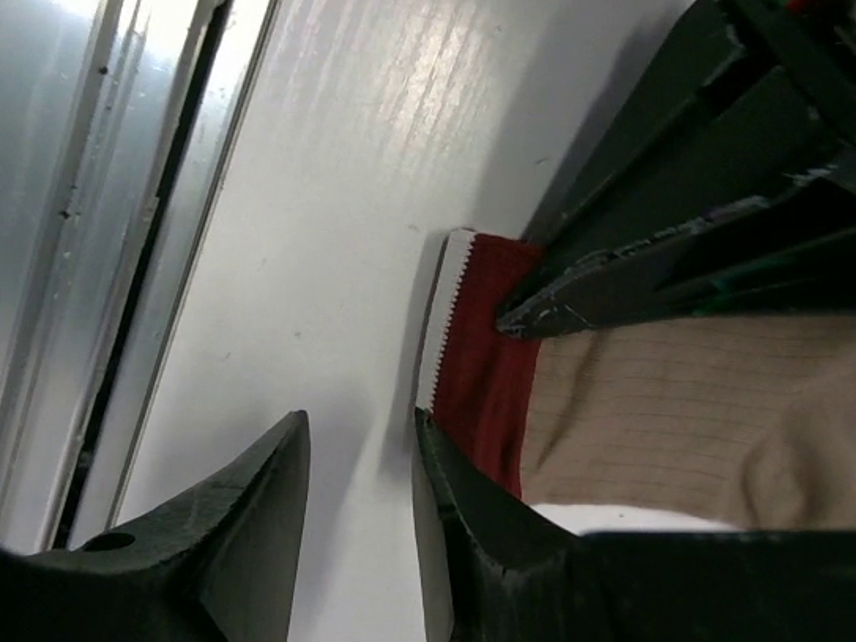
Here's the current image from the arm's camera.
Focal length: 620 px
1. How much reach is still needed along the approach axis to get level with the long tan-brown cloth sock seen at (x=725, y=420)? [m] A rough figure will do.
0.03 metres.
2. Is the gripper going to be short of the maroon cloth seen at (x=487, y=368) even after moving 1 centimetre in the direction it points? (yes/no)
Yes.
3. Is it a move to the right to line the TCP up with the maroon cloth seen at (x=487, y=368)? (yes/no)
Yes.
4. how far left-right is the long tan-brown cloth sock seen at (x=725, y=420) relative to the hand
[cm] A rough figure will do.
12 centimetres to the right.
